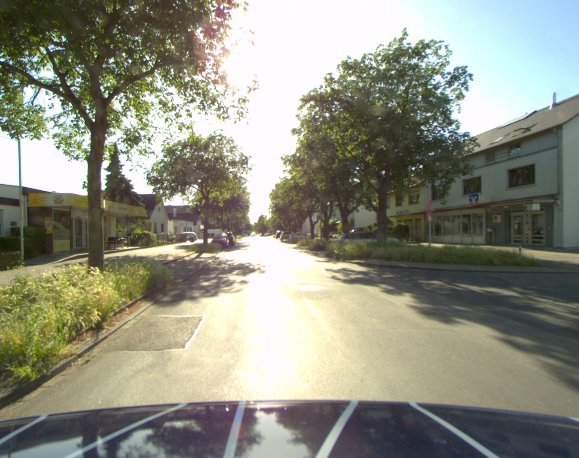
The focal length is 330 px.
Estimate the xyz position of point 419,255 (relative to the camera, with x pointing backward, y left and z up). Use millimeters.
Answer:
(-16057, -5662, -1213)

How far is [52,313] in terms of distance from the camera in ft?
16.1

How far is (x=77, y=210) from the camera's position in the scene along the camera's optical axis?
60.2 ft

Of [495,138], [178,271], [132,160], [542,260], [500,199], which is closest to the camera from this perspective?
[132,160]

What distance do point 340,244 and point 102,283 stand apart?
1666 centimetres

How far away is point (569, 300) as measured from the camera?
28.0ft

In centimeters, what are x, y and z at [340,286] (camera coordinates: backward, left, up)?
(-995, -135, -169)

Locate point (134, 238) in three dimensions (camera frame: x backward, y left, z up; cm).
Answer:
(-2813, 1423, -83)

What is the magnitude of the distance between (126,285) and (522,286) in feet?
35.1

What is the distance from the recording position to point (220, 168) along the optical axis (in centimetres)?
2467

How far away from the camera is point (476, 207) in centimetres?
2693

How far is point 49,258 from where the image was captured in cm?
1530

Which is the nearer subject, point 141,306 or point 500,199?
point 141,306

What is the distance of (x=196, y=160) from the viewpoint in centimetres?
2408

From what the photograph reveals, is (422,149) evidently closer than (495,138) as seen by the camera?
Yes

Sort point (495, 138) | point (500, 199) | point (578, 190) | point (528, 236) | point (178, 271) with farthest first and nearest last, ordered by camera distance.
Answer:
point (495, 138) → point (500, 199) → point (528, 236) → point (578, 190) → point (178, 271)

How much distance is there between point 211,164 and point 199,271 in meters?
14.7

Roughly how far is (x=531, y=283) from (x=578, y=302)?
110 inches

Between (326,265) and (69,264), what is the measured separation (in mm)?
12474

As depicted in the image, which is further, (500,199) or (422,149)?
(500,199)

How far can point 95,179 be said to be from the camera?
7519mm

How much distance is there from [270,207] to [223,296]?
54239 millimetres

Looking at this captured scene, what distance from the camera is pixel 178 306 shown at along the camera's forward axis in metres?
7.50
